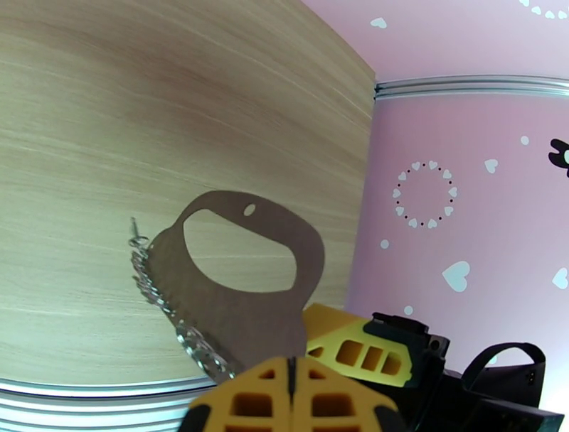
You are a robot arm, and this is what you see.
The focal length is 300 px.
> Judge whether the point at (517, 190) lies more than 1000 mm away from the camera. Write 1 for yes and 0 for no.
0
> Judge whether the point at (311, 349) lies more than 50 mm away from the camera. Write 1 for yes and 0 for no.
1
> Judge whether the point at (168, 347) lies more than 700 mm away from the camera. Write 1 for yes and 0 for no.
0
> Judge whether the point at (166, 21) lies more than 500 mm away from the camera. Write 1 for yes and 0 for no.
0
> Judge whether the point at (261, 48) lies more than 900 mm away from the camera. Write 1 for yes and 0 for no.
0
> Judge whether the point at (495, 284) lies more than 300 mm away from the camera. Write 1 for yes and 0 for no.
1
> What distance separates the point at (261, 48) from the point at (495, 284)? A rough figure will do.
667 mm
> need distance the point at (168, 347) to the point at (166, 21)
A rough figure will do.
444 mm
